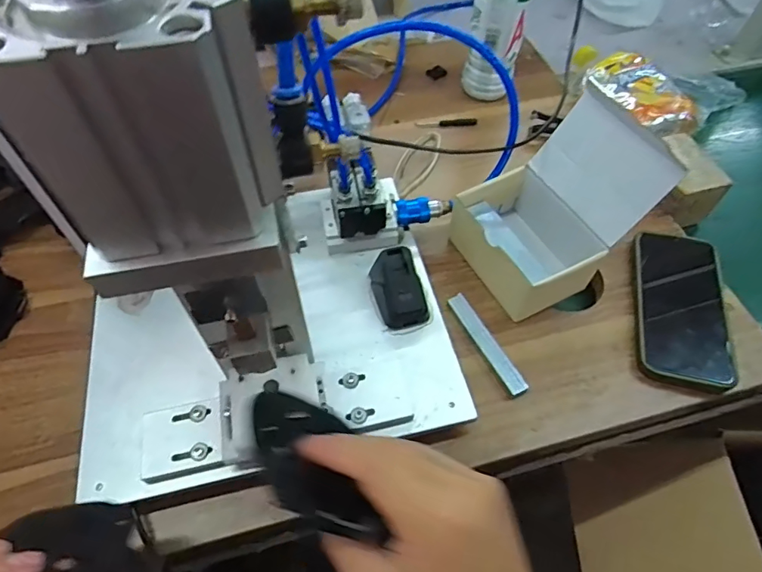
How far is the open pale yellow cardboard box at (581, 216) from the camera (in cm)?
45.0
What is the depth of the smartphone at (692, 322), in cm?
46.7
